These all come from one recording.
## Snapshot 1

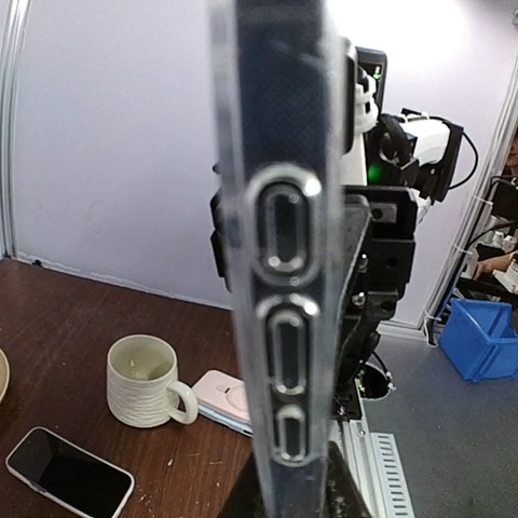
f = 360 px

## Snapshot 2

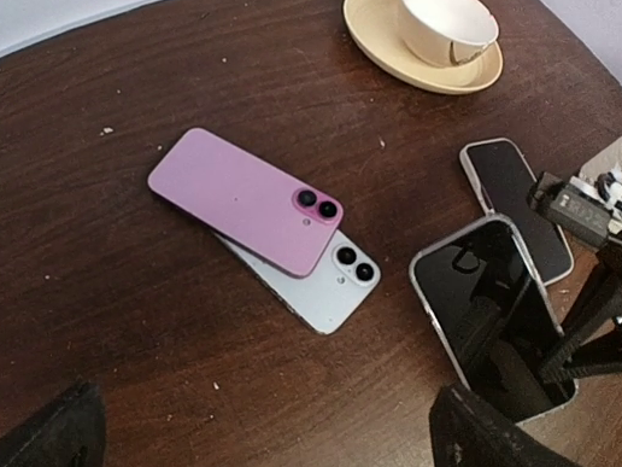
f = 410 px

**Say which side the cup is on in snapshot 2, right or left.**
Right

